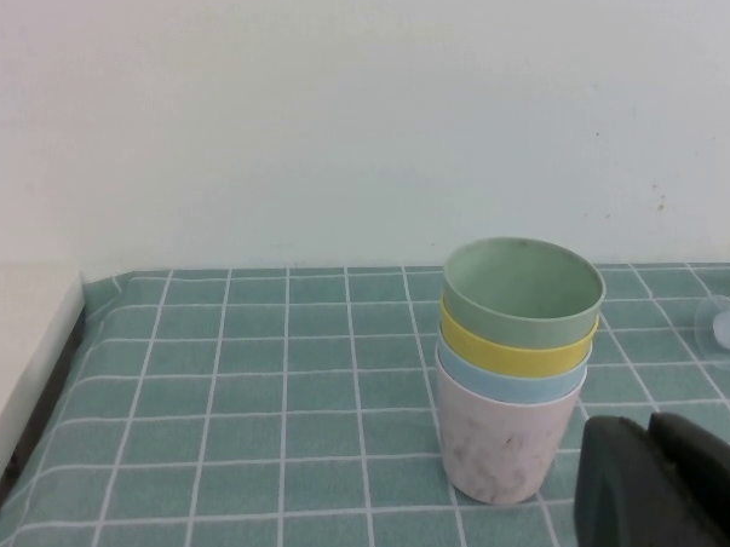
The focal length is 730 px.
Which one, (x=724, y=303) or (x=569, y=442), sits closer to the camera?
(x=569, y=442)

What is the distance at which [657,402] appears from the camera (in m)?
0.51

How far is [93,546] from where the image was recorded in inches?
15.63

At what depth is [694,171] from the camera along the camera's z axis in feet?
2.11

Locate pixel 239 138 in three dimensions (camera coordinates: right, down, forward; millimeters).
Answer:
(-103, -110, 603)

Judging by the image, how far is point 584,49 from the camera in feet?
1.91

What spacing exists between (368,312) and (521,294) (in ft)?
0.67

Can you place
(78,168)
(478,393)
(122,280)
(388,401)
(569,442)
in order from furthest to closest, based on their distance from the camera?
(122,280)
(78,168)
(388,401)
(569,442)
(478,393)

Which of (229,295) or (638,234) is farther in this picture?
(638,234)

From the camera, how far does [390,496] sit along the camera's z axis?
1.412ft

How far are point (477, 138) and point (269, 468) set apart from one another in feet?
1.06

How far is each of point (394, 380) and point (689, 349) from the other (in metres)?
0.23

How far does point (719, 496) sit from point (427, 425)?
15.70 inches

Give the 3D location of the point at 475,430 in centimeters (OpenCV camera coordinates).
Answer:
(5.8, 8.3, 38.8)

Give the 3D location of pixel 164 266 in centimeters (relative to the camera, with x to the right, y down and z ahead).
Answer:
(-18.0, -0.6, 66.0)

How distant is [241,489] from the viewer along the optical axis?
433mm

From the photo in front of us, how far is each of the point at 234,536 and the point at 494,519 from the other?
0.14m

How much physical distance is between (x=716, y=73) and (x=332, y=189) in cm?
32.3

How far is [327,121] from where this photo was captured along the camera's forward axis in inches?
23.60

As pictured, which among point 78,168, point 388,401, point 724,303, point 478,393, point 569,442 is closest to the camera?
point 478,393

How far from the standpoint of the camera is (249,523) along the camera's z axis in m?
0.41

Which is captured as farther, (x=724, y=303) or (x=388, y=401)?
(x=724, y=303)

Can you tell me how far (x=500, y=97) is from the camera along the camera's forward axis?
598mm
